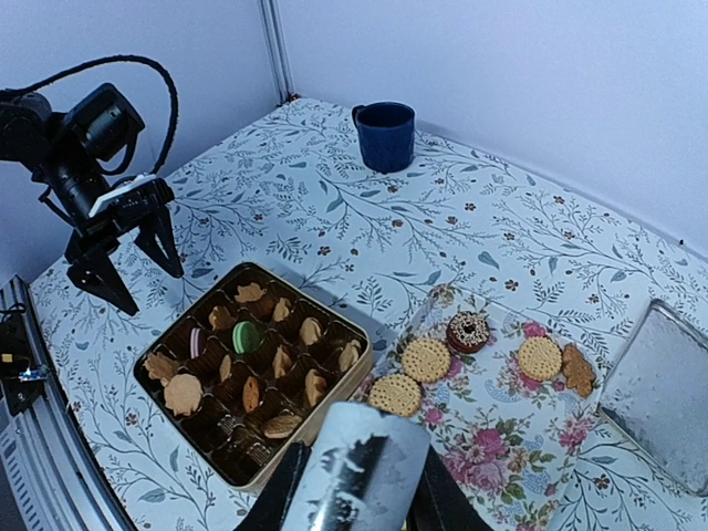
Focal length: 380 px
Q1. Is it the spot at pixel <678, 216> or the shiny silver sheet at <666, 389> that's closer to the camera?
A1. shiny silver sheet at <666, 389>

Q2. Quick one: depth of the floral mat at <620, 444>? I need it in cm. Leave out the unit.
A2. 27.5

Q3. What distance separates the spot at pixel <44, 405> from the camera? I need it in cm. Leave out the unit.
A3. 34.9

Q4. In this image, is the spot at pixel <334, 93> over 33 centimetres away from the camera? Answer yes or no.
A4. Yes.

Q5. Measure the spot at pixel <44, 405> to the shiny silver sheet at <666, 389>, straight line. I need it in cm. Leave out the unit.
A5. 74.2

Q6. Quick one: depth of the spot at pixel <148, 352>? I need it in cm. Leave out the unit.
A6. 33.6

